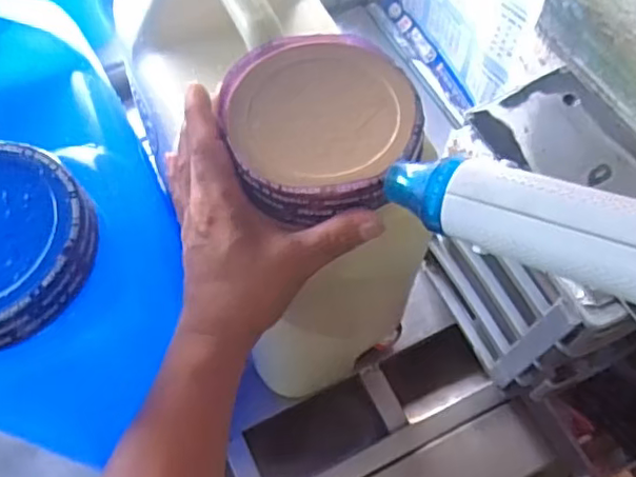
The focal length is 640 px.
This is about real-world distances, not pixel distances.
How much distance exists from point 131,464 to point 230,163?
171 mm

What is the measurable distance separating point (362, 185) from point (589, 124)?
331 millimetres

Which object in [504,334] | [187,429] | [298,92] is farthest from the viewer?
[504,334]

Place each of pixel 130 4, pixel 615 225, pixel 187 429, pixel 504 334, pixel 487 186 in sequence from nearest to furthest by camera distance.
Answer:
pixel 615 225 < pixel 487 186 < pixel 187 429 < pixel 130 4 < pixel 504 334

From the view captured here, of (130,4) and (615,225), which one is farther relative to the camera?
(130,4)

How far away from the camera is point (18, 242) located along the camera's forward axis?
0.340m

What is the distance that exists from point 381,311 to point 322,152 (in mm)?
326

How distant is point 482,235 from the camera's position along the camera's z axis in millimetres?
304

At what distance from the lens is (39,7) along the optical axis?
0.503 meters

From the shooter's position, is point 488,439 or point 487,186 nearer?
point 487,186

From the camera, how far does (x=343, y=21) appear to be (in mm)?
993

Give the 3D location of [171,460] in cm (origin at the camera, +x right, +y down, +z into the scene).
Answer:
(-7.5, 11.3, 33.0)

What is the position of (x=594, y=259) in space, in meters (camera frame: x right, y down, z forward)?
(0.116, 0.009, 0.274)

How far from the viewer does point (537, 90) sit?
2.005 feet

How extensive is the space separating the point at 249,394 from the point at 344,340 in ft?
0.432

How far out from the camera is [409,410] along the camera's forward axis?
76.6 centimetres

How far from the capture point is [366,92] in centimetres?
39.5

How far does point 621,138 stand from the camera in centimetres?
58.3

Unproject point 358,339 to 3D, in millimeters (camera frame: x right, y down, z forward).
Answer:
(42, 105, 674)

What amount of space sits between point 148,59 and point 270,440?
47.1cm

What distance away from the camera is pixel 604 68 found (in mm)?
591

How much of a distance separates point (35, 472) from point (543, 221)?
2.177ft

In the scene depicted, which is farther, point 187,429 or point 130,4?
point 130,4
